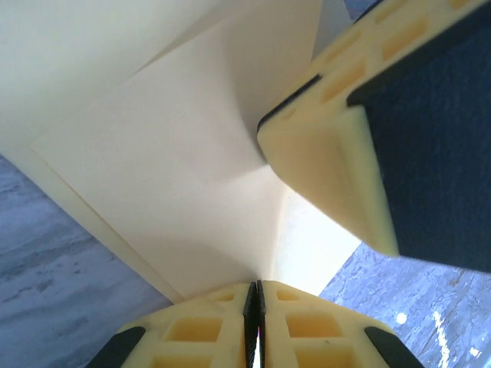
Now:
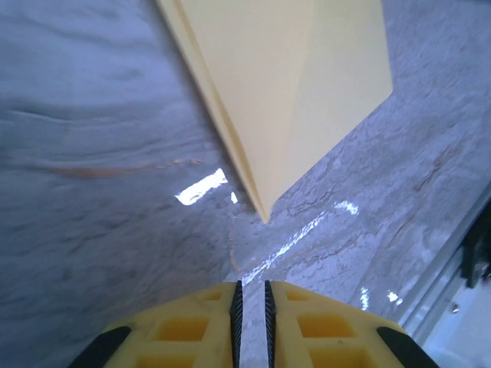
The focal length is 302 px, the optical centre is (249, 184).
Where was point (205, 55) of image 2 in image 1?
[156, 274]
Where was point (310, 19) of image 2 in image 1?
[282, 184]
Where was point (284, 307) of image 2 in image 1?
on the gripper
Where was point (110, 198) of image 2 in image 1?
out of view
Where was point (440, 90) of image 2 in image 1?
hidden
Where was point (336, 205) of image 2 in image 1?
hidden
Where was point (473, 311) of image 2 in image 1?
out of view
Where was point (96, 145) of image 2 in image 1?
out of view
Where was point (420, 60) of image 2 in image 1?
hidden
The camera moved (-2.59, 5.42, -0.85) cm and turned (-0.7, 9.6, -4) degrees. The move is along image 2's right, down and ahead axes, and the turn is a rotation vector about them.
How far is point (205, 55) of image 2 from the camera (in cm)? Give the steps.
Match in image 1: (156, 274)
Lens distortion: small
Corrected for the turn = (156, 274) rotated by (0.7, -9.6, 4) degrees = (91, 267)
Parallax in y = 267 − 55 = 212 px
Pixels from centre = 267 − 184 = 83 px
Depth = (focal length × move down − pixels from centre × move ahead) ÷ parallax = (302 × 5.42 − 83 × (-0.85)) ÷ 212 = (1636.84 − (-70.55)) ÷ 212 = 1707.39 ÷ 212 = 8.1 cm
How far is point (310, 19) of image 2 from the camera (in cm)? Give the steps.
Match in image 1: (282, 184)
Lens distortion: small
Corrected for the turn = (282, 184) rotated by (0.7, -9.6, 4) degrees = (231, 181)
Parallax in y = 181 − 19 = 162 px
Pixels from centre = 181 − 184 = -3 px
Depth = (focal length × move down − pixels from centre × move ahead) ÷ parallax = (302 × 5.42 − (-3) × (-0.85)) ÷ 162 = (1636.84 − 2.55) ÷ 162 = 1634.29 ÷ 162 = 10.1 cm
